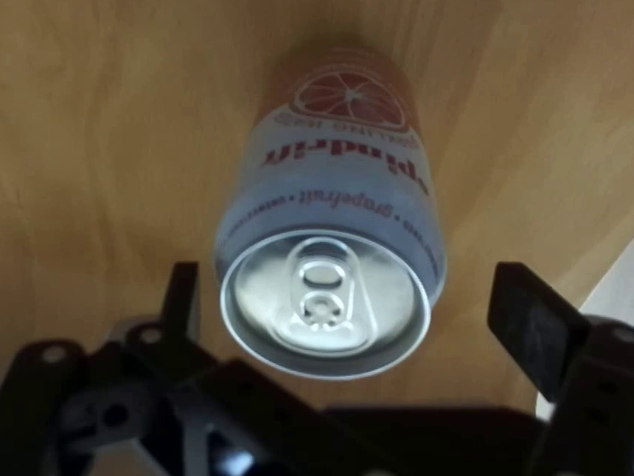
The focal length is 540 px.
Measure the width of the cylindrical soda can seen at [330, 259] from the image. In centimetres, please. I'd say 6.4 cm.
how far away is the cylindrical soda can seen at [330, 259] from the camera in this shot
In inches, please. 5.6 in.
